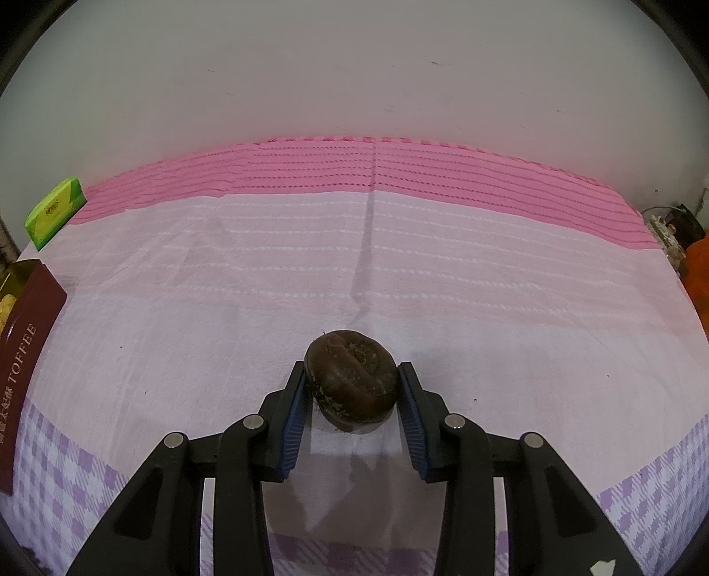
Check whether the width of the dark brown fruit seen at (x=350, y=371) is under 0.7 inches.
no

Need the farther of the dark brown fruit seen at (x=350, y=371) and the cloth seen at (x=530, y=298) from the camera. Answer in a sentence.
For the dark brown fruit seen at (x=350, y=371) versus the cloth seen at (x=530, y=298), the deeper object is the cloth.

